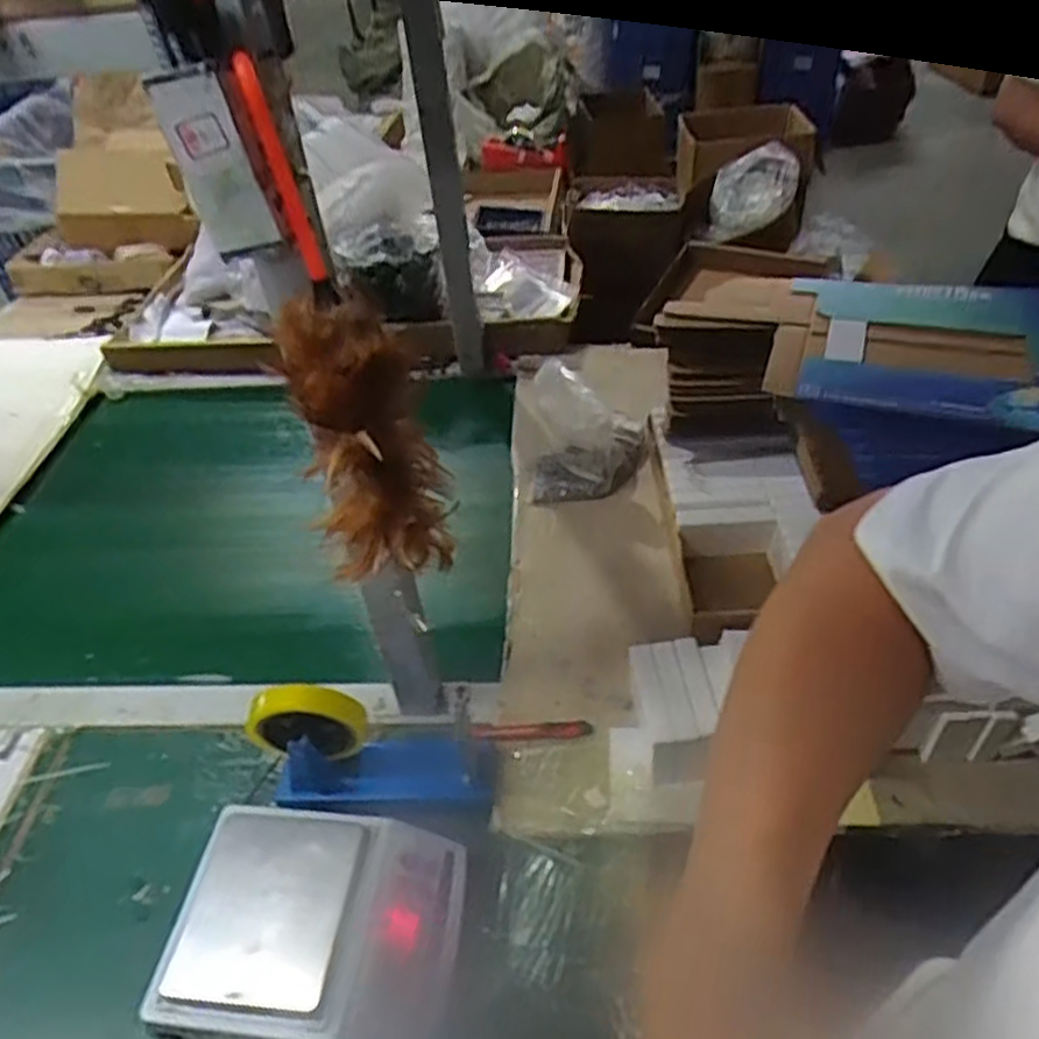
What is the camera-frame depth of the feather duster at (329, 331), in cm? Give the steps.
Edge pixels: (245, 51), (406, 570)
Actual span parallel to the image plane ≈ 34.9 cm
Span in pixels = √((406 − 245)² + (570 − 51)²) = 543 px
Focal length ≈ 810 px
Distance from the camera = focal length × actual span ÷ span in pixels = 810 × 34.9 ÷ 543 = 52.1 cm
